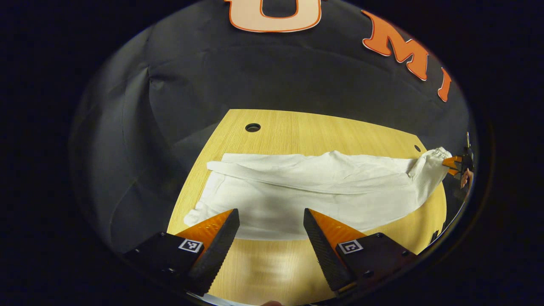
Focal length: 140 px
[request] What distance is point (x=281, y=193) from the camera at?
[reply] 11.8 in, roughly.
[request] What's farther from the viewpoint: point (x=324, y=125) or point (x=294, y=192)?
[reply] Point (x=324, y=125) is further away.
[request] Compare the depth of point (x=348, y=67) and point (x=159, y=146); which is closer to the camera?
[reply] Point (x=348, y=67), by the look of it.
